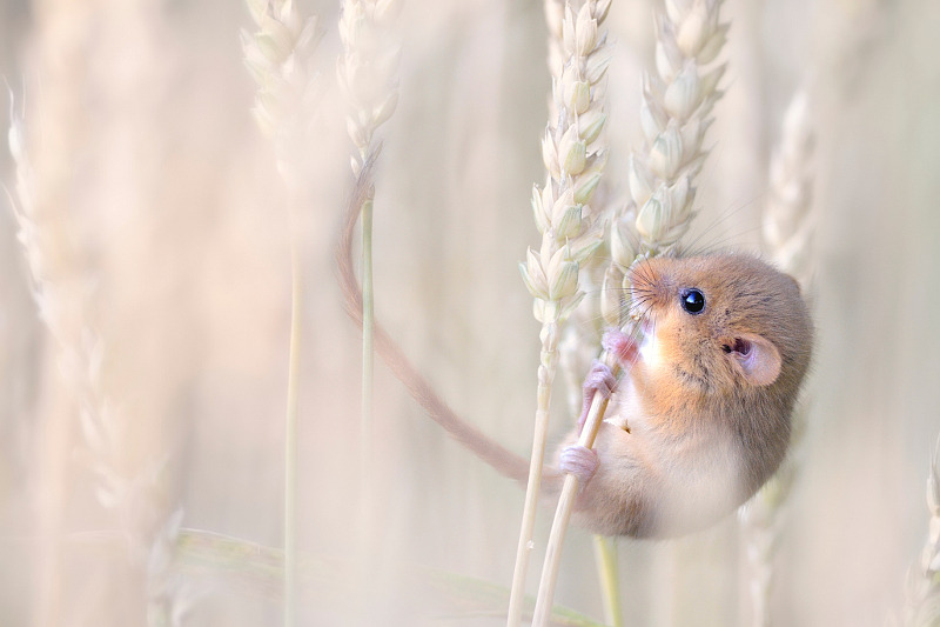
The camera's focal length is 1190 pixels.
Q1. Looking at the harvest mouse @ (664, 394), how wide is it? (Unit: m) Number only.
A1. 0.033

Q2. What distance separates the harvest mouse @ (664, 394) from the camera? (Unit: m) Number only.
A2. 0.147

